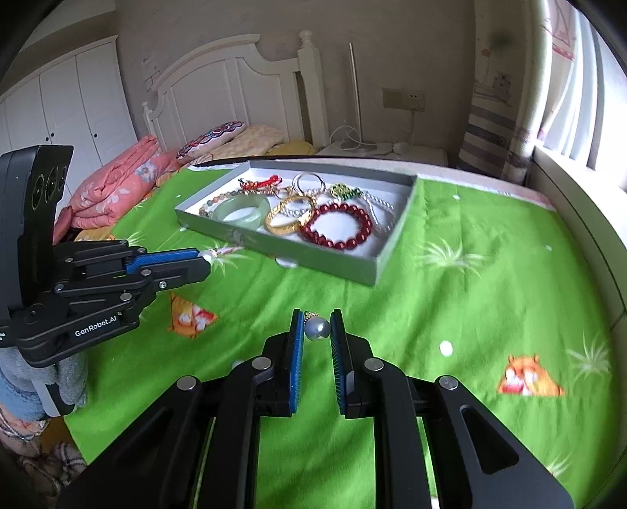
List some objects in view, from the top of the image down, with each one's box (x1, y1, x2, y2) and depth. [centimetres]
1. white wooden headboard: [143, 30, 328, 150], 99.5 cm
2. patterned pillow: [176, 121, 247, 164], 91.9 cm
3. gray shallow box: [175, 160, 417, 286], 18.1 cm
4. red string bracelet: [239, 175, 282, 191], 33.6 cm
5. pale green jade bangle: [210, 193, 270, 230], 26.8 cm
6. gold bangle: [265, 195, 317, 236], 25.3 cm
7. red bead bracelet: [301, 203, 373, 250], 24.3 cm

